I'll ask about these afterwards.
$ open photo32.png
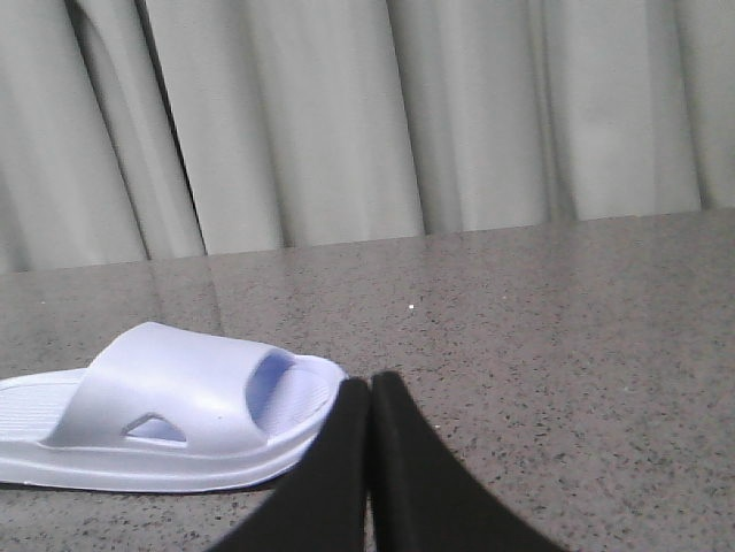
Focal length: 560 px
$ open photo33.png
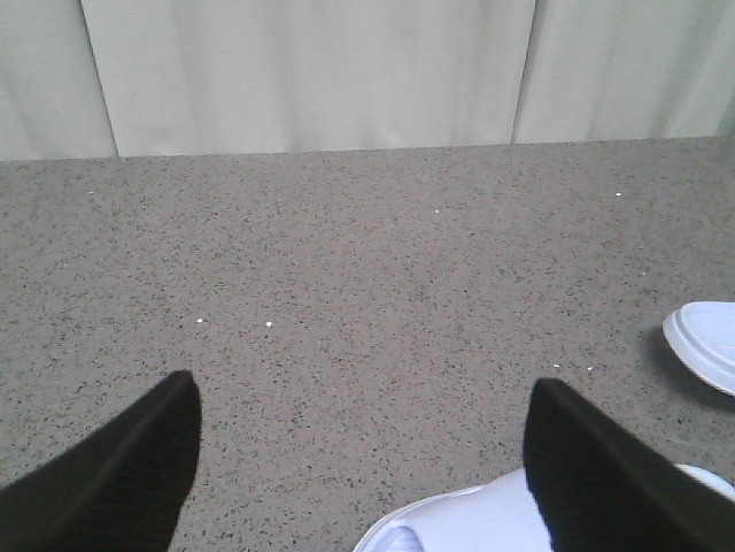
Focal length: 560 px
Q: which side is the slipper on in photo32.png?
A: left
